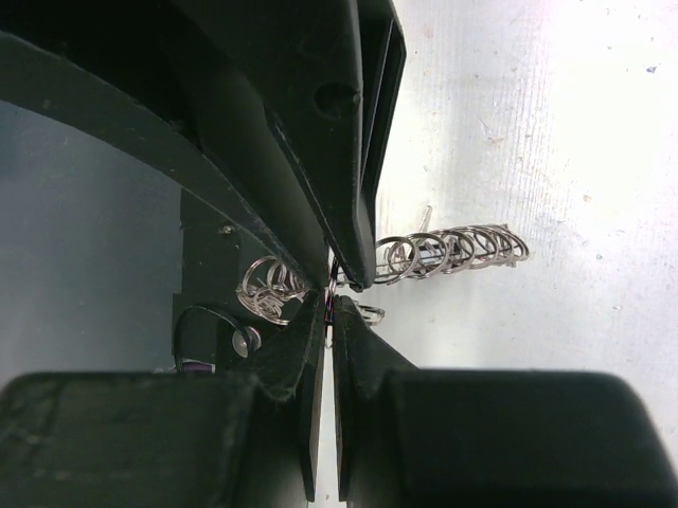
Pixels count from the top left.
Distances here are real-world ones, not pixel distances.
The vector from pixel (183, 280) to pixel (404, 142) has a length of 252 mm.
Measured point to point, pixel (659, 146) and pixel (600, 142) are 36 mm apart.
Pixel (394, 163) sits 342 mm from the camera.
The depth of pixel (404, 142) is 339 mm.
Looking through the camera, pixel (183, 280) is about 418 mm away.
